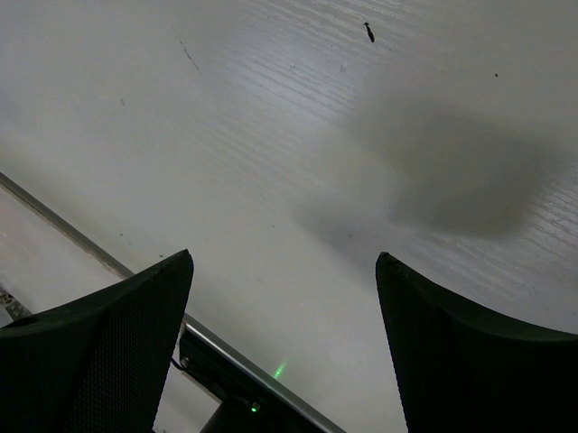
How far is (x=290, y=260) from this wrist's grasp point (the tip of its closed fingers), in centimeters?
6.4

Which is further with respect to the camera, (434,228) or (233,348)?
(233,348)

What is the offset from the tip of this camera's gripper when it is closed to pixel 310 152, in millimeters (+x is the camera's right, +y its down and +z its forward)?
(12, -47, 14)

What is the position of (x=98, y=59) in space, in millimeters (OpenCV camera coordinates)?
(-116, -91, 205)

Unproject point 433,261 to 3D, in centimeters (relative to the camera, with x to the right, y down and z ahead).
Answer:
(6.1, 2.1, 15.9)

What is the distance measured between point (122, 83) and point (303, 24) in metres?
0.128

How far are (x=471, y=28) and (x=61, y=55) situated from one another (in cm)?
23.8

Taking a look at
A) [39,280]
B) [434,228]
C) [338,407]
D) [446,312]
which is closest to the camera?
[446,312]

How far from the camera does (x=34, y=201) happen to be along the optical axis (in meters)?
0.390

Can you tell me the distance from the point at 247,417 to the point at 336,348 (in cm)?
14.1

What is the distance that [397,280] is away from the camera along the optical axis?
11.4 cm

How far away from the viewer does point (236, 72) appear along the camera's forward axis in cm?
16.0

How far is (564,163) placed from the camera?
0.113m

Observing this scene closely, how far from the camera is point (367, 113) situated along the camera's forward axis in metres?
0.138

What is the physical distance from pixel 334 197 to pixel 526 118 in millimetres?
83

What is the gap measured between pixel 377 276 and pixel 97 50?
0.653 ft

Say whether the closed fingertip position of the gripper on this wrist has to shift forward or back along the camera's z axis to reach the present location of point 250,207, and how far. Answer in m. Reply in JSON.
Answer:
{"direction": "forward", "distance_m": 0.056}

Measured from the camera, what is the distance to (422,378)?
93 millimetres

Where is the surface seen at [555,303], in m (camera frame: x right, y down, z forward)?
(0.103, 0.036, 0.139)

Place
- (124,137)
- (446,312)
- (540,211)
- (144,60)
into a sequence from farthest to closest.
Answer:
(124,137) → (144,60) → (540,211) → (446,312)

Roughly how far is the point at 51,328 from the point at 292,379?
258mm

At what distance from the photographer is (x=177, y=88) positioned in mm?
185

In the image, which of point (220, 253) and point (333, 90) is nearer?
point (333, 90)

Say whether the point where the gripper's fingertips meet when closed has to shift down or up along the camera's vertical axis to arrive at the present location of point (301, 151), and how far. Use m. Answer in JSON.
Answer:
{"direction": "up", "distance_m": 0.048}

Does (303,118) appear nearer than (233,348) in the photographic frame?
Yes

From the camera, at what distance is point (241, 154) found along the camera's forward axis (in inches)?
7.32

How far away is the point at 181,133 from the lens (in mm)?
202
